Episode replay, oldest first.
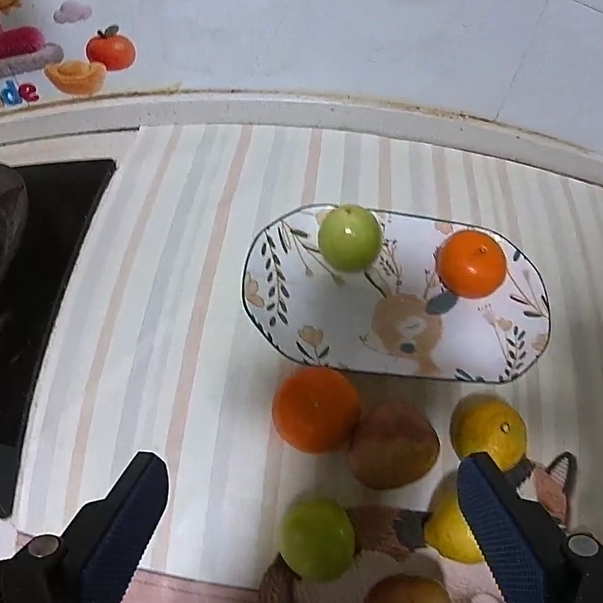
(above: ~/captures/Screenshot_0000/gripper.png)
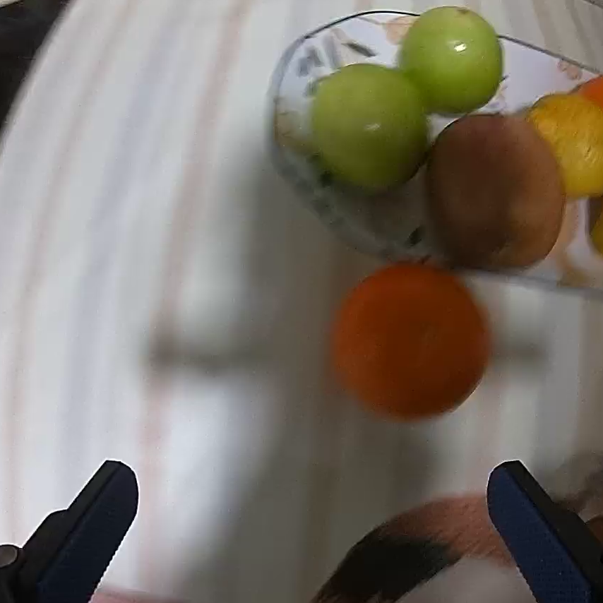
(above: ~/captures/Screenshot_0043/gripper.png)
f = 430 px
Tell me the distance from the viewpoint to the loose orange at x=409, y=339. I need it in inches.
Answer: Roughly 6.0 inches.
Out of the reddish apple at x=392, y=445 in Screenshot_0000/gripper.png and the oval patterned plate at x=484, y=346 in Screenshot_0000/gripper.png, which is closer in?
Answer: The reddish apple.
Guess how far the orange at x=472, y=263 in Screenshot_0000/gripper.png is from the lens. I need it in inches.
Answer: Roughly 13.5 inches.
